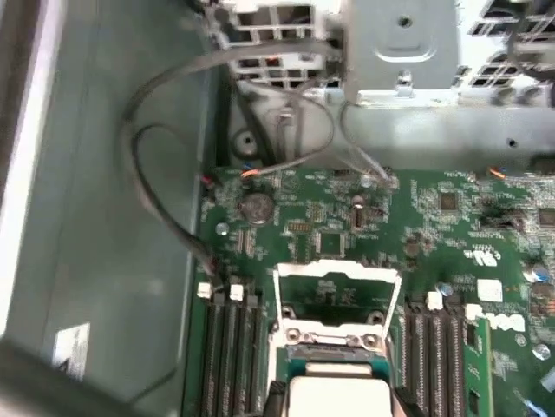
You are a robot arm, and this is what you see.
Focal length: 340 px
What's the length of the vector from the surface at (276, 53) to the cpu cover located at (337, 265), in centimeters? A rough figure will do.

Just about 10 cm.

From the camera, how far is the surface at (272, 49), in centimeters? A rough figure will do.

Looks like 16 cm.

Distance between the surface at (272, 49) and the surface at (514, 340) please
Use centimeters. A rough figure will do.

21 cm or so.

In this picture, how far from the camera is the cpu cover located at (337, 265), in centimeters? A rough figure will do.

That's 16 cm.

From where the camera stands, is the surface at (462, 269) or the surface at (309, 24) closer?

The surface at (309, 24) is nearer.

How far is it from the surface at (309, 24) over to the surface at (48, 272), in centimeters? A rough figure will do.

Close to 17 cm.

